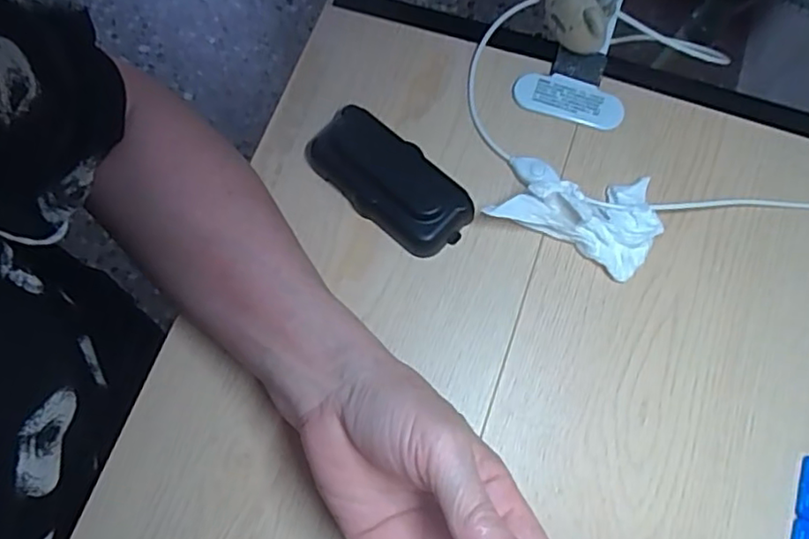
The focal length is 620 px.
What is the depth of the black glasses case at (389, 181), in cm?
38.9
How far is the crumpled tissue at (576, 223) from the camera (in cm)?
37.6
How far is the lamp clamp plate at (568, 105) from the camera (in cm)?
41.4
